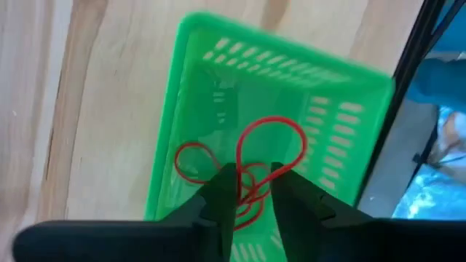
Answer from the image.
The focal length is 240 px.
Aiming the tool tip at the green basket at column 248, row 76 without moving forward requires 0.1 centimeters left and 3.7 centimeters up.
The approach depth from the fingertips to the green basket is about 6.3 centimeters.
